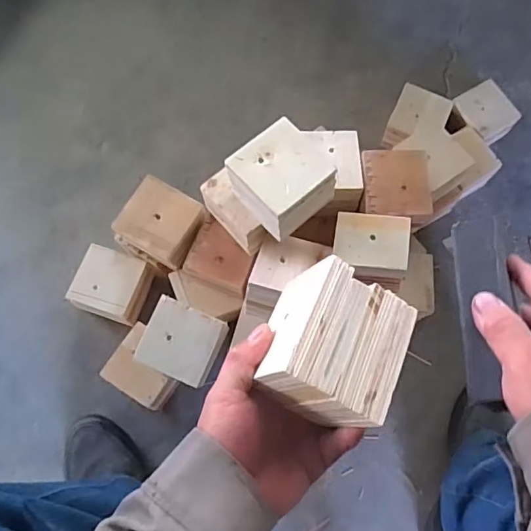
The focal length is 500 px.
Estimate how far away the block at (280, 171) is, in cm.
58.3
